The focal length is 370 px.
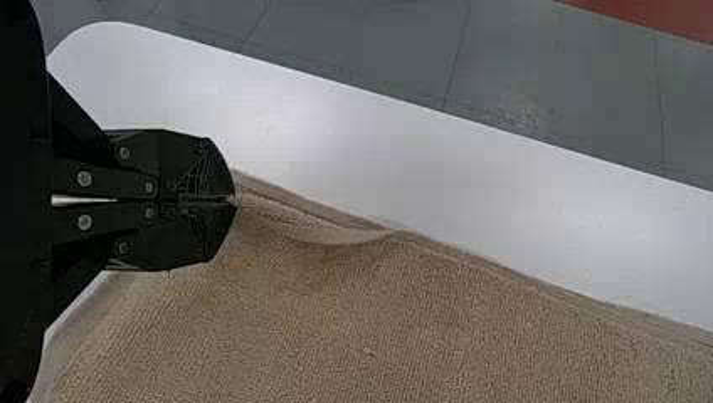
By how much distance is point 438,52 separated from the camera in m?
1.47

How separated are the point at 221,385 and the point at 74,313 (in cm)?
9.8

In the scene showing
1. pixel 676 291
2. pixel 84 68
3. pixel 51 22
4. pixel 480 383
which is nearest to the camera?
pixel 480 383

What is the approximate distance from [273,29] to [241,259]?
1.43m

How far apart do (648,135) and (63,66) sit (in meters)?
1.76

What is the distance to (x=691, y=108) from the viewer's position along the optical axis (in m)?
1.48

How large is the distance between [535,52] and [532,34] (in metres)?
0.11

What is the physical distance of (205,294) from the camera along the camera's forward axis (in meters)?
0.22

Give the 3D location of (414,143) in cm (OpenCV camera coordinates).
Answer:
(4.4, -4.3, 27.8)

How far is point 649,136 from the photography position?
1.39m

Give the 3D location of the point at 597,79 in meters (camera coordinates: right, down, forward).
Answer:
(0.998, -0.499, 1.492)

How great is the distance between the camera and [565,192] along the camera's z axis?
27.2 cm

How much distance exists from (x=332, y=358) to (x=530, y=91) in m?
1.50

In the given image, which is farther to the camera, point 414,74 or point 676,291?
point 414,74

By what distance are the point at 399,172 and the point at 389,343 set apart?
118mm

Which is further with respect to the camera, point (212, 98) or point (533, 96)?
point (533, 96)

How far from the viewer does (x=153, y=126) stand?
0.27 m

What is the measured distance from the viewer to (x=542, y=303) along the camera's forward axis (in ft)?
0.77

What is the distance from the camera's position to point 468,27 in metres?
1.55

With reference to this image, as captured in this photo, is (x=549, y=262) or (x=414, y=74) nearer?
(x=549, y=262)

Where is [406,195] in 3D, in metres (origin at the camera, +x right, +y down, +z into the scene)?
(0.035, -0.003, 0.260)

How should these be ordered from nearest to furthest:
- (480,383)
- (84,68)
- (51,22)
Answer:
(480,383)
(84,68)
(51,22)

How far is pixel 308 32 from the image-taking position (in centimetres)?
144.8
